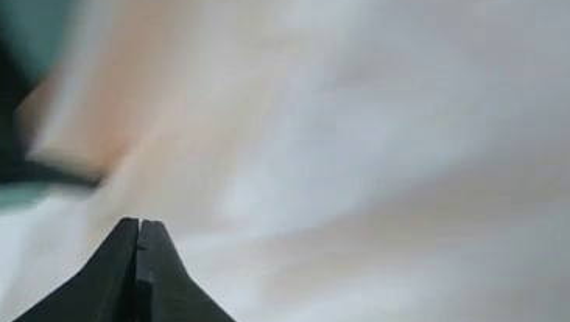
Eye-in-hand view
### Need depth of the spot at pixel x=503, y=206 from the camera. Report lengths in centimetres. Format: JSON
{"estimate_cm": 21.2}

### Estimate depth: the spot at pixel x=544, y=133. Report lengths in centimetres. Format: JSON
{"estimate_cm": 20.7}

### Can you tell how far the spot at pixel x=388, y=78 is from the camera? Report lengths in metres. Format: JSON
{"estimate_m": 0.225}

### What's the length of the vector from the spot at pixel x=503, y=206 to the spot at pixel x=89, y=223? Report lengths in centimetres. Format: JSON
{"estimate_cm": 16.6}

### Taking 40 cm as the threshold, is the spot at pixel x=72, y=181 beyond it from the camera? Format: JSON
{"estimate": false}

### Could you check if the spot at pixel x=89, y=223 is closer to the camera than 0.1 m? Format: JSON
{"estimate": false}

